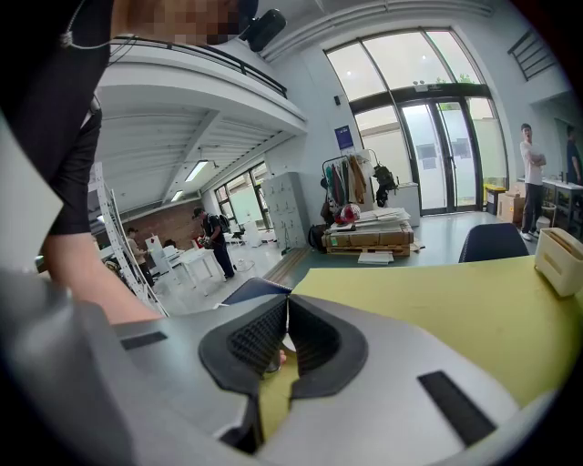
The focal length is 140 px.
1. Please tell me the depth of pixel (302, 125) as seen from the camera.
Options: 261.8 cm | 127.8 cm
261.8 cm
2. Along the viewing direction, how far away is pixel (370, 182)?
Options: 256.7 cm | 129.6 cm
256.7 cm
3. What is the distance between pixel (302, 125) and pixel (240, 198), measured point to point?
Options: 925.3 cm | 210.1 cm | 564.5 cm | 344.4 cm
344.4 cm
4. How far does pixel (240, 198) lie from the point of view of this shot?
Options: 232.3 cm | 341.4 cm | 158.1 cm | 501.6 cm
501.6 cm
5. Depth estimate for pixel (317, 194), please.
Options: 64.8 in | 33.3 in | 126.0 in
126.0 in
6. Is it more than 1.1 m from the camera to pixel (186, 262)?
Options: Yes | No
Yes
